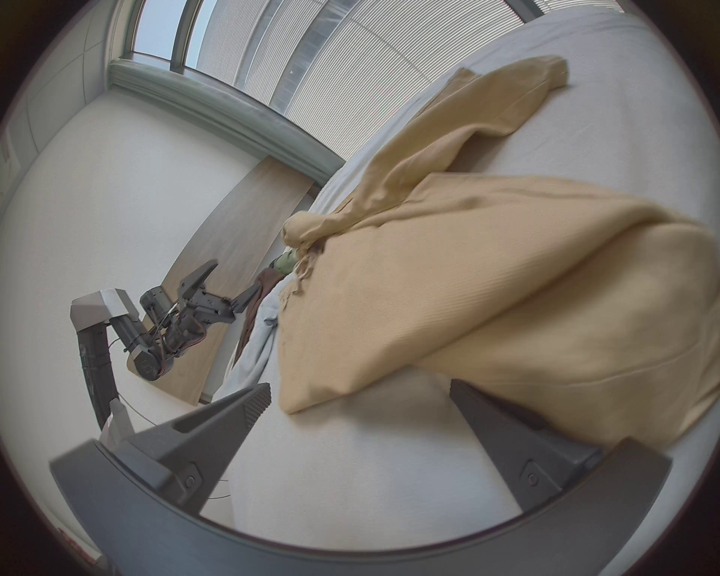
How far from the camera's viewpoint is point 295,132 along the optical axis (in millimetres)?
982

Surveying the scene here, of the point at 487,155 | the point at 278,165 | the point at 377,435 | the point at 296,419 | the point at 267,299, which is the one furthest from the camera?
the point at 278,165

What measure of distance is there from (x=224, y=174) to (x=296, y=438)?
1465mm

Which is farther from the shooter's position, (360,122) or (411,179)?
(360,122)

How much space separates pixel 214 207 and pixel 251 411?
1.29 metres

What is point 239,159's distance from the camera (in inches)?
41.77

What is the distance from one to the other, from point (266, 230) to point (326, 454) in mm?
1159

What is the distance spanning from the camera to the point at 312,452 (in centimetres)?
11.1

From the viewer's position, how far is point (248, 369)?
0.34m

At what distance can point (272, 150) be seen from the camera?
3.500 feet

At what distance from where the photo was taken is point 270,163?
1.14 metres

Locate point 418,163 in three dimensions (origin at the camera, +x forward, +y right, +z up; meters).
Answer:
(0.128, 0.044, 0.095)

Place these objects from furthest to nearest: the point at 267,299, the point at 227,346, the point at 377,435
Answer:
the point at 227,346 → the point at 267,299 → the point at 377,435

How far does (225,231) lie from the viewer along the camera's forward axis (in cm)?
90.8

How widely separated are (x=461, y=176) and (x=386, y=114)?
3.812ft

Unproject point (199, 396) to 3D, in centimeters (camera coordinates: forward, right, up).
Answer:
(65.8, -73.9, -49.4)

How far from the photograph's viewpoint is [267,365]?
0.33 meters

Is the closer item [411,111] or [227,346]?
[411,111]

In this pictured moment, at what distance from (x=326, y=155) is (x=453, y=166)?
127.2cm

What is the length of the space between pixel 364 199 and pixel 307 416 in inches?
7.55

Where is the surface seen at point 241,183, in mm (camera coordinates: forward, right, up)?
(1010, -745, 657)

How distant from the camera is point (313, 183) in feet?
4.24

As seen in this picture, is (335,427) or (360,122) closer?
(335,427)
